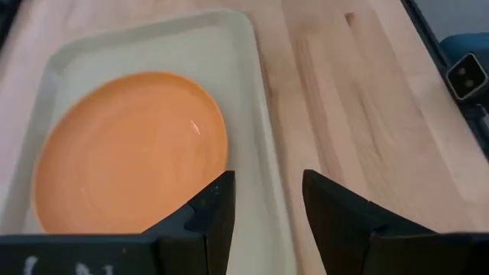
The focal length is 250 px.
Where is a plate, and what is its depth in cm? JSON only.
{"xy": [133, 155], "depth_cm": 33.9}
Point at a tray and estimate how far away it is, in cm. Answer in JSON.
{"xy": [199, 46], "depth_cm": 41.3}
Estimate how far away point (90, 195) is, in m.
0.319
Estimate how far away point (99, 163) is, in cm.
33.8
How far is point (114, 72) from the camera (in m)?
0.415
